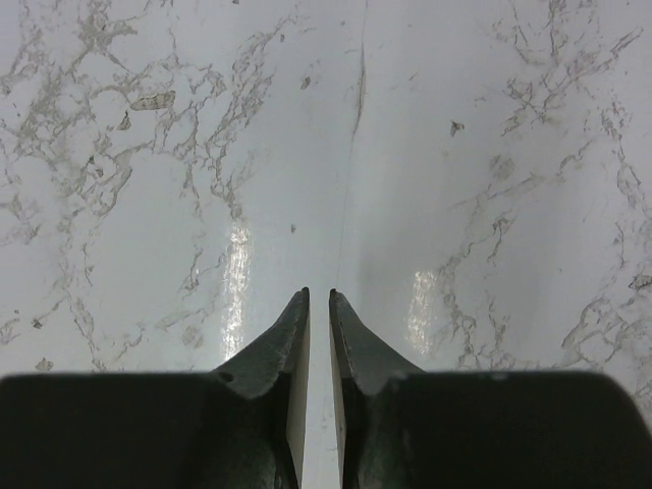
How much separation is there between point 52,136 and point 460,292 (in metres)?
0.25

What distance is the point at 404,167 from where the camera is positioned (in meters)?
0.21

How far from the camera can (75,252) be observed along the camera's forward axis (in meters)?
0.23

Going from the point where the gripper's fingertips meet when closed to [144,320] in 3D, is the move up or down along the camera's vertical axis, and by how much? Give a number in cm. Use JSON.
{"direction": "down", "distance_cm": 2.2}

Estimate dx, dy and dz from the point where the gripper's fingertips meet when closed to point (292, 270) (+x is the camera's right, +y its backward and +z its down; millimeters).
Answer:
(-15, -72, -7)

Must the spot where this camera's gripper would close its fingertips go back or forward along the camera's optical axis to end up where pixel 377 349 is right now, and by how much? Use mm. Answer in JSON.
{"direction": "back", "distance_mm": 57}

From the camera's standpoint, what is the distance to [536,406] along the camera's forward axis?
32mm

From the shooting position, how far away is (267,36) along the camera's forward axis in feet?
0.71

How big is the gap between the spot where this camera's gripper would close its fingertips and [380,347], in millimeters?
57

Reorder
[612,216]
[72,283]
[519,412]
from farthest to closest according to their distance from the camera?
[72,283] > [612,216] > [519,412]

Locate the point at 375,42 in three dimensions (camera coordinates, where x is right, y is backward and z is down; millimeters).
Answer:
(28, -213, -109)

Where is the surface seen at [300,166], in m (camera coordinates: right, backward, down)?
(-0.013, -0.218, -0.043)

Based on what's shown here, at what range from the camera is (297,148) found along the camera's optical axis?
0.22m

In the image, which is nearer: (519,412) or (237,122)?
(519,412)

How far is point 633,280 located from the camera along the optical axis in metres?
0.21

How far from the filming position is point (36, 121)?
8.95 inches

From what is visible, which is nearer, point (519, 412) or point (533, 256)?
point (519, 412)

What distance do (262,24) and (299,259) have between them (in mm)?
130

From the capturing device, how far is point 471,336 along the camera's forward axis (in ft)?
0.71

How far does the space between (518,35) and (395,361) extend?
0.20 meters

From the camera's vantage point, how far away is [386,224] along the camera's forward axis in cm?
21.6

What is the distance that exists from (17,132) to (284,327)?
224 millimetres

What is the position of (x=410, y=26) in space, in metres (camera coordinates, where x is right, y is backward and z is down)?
(0.046, -0.211, -0.117)

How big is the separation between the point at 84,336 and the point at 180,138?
0.423ft

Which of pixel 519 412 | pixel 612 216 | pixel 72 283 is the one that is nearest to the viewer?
pixel 519 412

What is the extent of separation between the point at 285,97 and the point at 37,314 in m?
0.19
